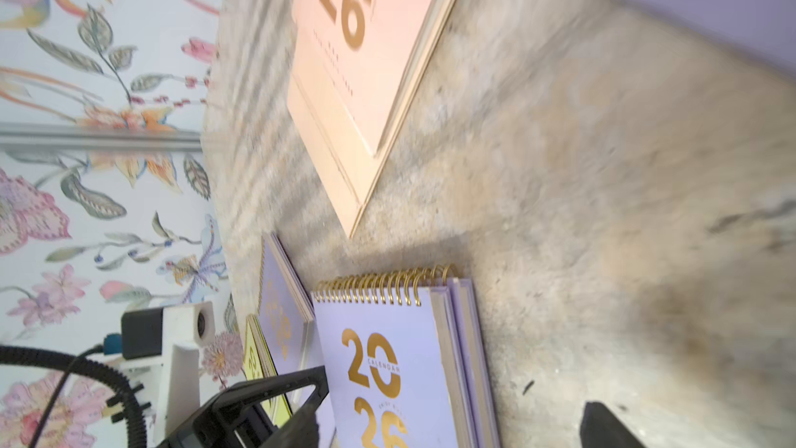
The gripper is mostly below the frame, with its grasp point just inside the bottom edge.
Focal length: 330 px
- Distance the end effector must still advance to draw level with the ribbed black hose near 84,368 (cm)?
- About 9.1 centimeters along the axis.
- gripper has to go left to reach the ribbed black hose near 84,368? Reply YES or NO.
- YES
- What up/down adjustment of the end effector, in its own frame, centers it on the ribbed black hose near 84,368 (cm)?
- Move 7.4 centimeters down.
